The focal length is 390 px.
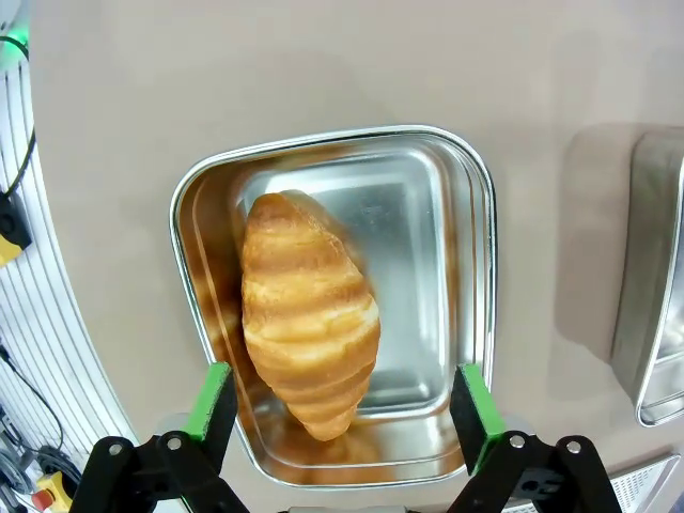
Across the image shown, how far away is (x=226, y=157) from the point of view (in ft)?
0.449

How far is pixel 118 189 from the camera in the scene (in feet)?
0.660

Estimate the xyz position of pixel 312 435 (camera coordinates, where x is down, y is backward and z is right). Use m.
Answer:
(0.104, -0.218, -0.018)

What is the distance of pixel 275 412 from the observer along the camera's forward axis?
0.220m

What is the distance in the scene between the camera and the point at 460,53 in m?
0.165

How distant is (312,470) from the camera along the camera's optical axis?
20.5 centimetres

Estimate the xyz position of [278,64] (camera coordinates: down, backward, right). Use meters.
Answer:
(-0.099, -0.174, -0.032)

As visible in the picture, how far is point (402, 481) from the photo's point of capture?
19.1cm

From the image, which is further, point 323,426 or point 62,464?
point 62,464

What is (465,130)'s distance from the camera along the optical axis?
179 millimetres

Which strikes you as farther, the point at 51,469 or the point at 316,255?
the point at 51,469

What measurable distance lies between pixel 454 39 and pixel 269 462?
0.248 metres

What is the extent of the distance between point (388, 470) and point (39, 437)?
2.360 ft

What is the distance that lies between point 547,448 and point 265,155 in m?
0.136

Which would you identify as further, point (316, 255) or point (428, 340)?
point (428, 340)

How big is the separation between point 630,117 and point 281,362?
0.232 meters

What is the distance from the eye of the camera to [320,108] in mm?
181

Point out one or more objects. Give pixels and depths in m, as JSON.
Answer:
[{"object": "steel container", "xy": [486, 267], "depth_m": 0.147}, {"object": "golden croissant", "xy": [308, 310], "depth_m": 0.171}]
